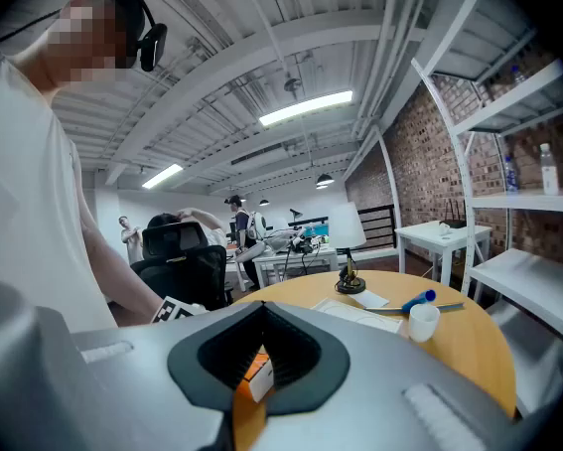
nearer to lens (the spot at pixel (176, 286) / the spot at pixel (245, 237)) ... spot at pixel (176, 286)
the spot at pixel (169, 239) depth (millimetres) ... 557
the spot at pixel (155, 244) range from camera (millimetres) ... 529
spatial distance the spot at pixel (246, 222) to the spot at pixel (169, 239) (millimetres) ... 1722
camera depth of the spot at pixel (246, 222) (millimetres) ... 2274
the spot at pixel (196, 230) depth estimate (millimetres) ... 682
